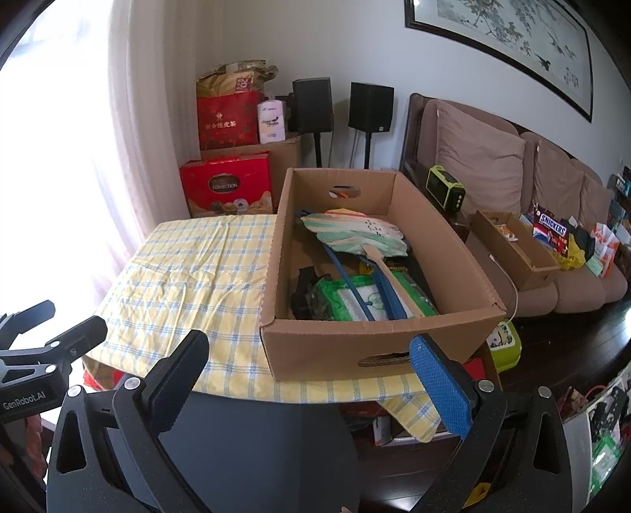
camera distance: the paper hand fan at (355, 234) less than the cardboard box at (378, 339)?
No
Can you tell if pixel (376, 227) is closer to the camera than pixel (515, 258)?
Yes
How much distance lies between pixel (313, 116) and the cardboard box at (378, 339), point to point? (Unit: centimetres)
89.4 cm
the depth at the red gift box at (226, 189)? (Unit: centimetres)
79.7 cm
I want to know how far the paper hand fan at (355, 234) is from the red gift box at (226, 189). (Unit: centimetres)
56.7 cm
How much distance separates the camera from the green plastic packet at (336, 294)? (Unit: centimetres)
32.0 cm
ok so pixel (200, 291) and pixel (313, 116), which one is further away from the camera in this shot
Pixel (313, 116)
